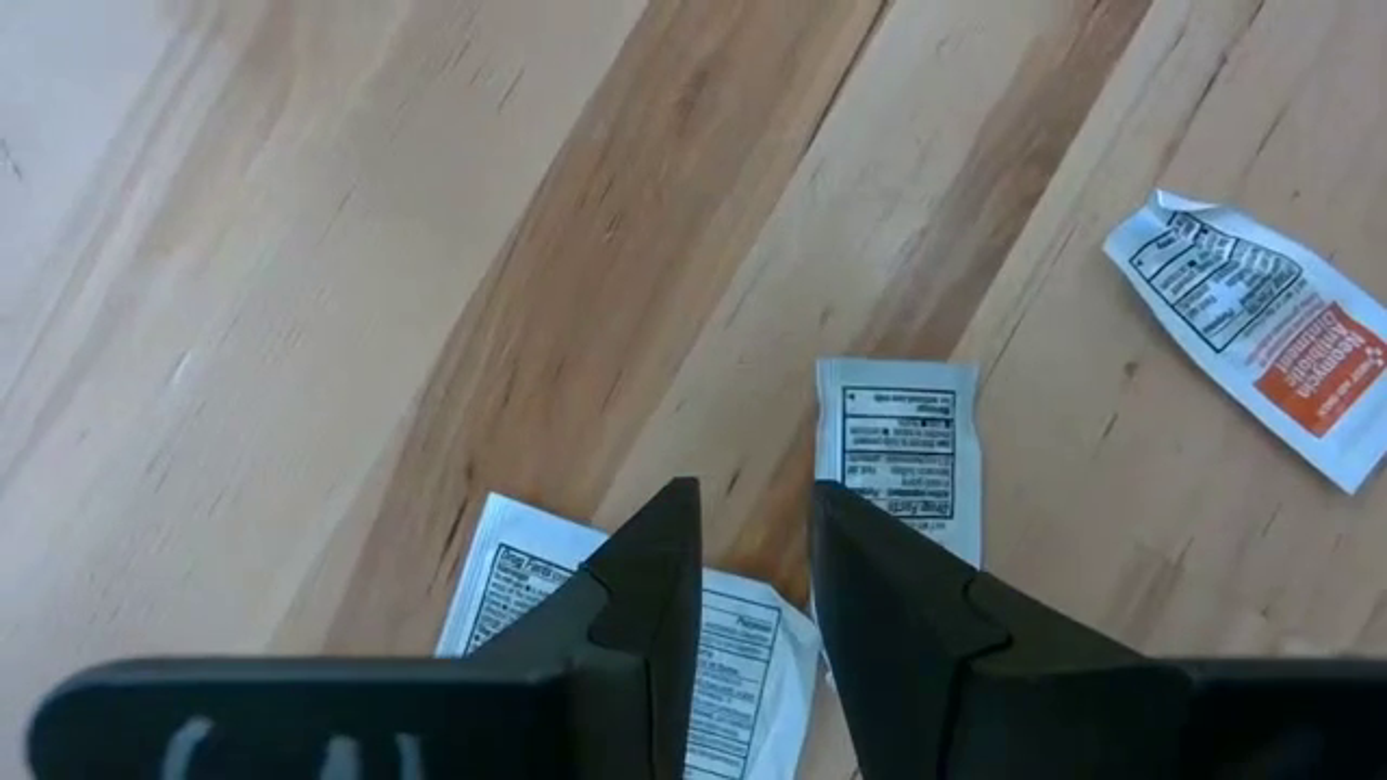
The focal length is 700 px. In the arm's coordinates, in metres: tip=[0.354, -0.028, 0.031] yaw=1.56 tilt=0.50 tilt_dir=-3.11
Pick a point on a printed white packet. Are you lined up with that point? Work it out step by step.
Printed white packet: at (898, 434)
Going straight down, the gripper lands at: (754, 515)
Gap right in the picture ≈ 0.028 m
Gap up in the picture ≈ 0.015 m
Picture right, in the arm's axes = (cos(yaw), sin(yaw)) = (cos(1.56), sin(1.56)) = (0.011, 1.000)
Picture up, in the arm's axes = (-sin(yaw), cos(yaw)) = (-1.000, 0.011)
Move = gap right × picture right + gap up × picture up = 0.028 × (0.011, 1.000) + 0.015 × (-1.000, 0.011) = (-0.015, 0.028) m
Target = tip + move = (0.354, -0.028) + (-0.015, 0.028) = (0.339, 0.000) m
Distance to move = √((-0.015)² + 0.028²) = 0.032 m
Lined up (within 0.02 m)? 0.032 ≥ 0.02, so no
